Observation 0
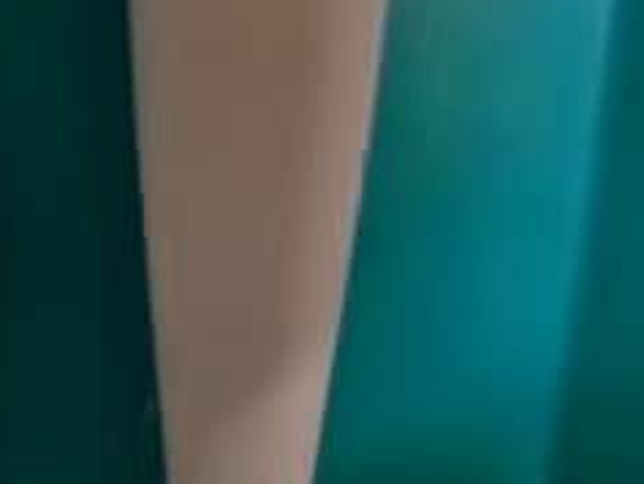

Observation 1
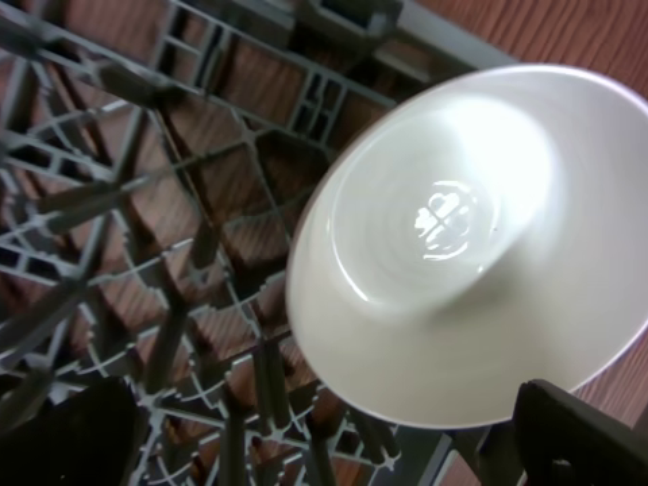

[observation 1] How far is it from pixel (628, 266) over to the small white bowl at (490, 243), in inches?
1.9 inches
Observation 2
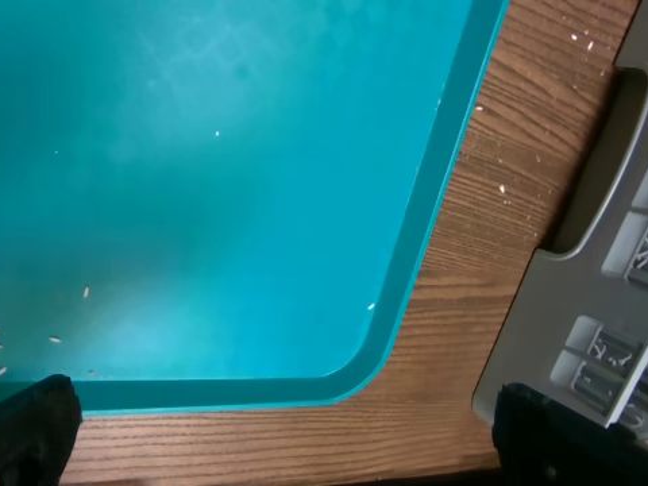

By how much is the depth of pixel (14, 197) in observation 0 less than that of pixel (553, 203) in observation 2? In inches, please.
11.9 inches
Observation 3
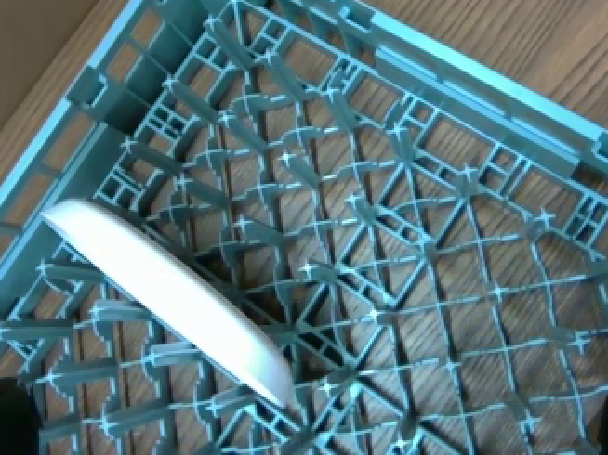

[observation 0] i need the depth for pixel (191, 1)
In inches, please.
2.6 inches
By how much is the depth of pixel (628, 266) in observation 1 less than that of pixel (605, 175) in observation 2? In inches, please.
8.6 inches
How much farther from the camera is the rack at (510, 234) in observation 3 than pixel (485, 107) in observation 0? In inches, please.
13.9 inches
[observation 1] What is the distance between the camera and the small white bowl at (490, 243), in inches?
7.0 inches
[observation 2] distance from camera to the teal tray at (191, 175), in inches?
9.4 inches
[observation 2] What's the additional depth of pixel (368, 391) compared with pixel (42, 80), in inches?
6.7 inches
